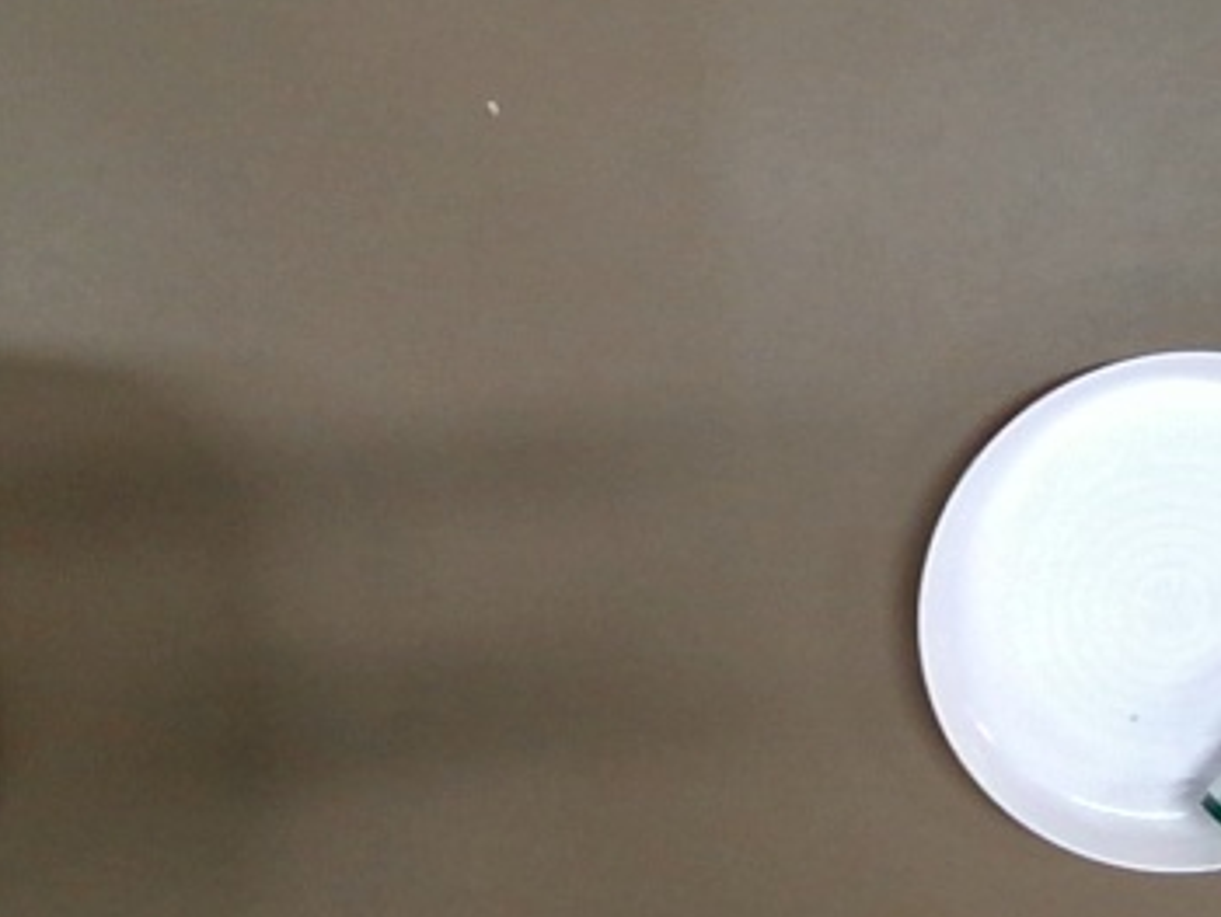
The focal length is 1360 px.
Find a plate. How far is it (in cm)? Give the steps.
Location: (1184, 521)
Endpoints: (1187, 353), (1187, 869)
Span in the image = 869 - 353 = 516 px
True span ≈ 18.4 cm
Depth = focal length · true span / span in the image = 1360 · 18.4 / 516 = 48.5 cm
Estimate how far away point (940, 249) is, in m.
0.472
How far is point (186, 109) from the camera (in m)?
0.475
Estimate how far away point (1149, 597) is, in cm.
48.2
